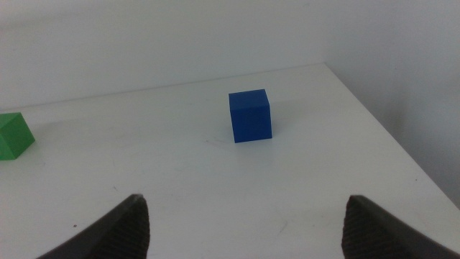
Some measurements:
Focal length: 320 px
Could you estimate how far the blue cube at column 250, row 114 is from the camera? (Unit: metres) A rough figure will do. I'd say 0.41 m.
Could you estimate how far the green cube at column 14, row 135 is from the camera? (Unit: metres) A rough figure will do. I'd say 0.47 m.
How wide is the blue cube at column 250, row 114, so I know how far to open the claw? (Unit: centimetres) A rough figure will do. Around 5 cm, I'd say.
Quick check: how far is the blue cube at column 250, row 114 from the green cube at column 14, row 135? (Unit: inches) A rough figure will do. Looks like 13 in.
